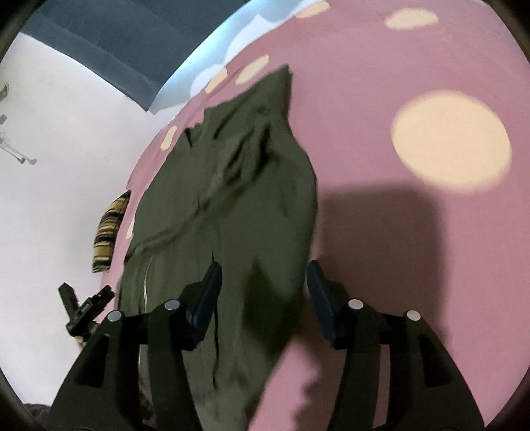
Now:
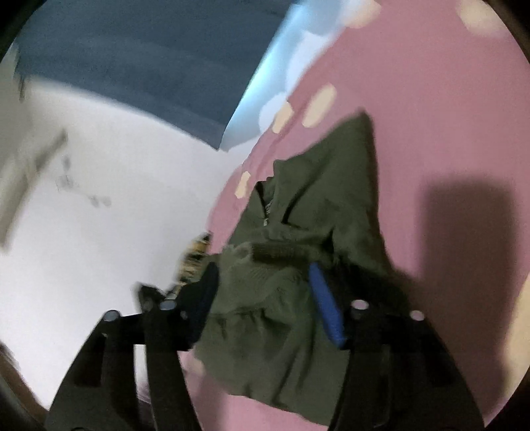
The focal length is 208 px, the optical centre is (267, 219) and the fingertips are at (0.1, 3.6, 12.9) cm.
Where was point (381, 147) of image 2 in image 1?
[296, 92]
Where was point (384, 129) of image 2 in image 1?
[301, 83]
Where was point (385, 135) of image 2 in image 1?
[301, 87]
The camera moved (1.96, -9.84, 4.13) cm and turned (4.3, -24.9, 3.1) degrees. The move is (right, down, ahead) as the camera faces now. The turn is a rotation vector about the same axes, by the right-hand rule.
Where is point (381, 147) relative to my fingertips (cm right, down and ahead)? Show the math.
Match in image 1: (296, 92)
Lens distortion: too large to triangulate
Depth ≈ 19.4 cm
Right of the camera ≈ 12.6 cm
Down from the camera ≈ -8.0 cm
From the fingertips = (right, down, depth) − fingertips = (12.6, -8.0, 19.4) − (0.1, 3.6, 12.9) = (12.5, -11.6, 6.5) cm
Would closing now pinch that exact spot? no
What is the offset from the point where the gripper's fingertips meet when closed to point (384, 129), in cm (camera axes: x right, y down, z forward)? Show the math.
Match in image 1: (301, 83)
Lens distortion: too large to triangulate
Depth ≈ 19.5 cm
Right of the camera ≈ 13.4 cm
Down from the camera ≈ -10.4 cm
From the fingertips = (right, down, depth) − fingertips = (13.4, -10.4, 19.5) − (0.1, 3.6, 12.9) = (13.3, -14.0, 6.6) cm
Would closing now pinch that exact spot? no
